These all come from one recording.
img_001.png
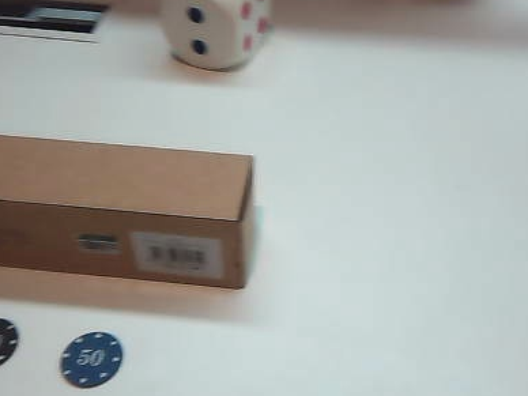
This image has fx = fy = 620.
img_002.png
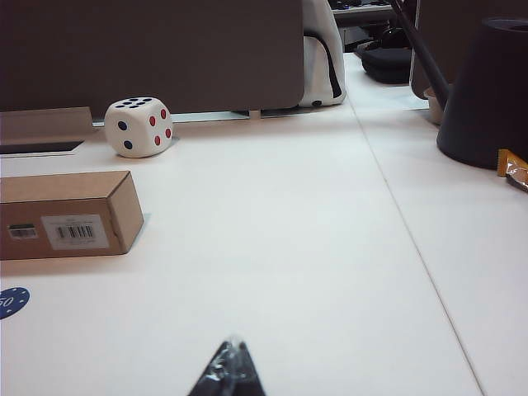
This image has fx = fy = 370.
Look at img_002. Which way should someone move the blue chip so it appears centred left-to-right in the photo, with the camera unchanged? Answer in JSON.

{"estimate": "right"}

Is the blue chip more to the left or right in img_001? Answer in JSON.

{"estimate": "left"}

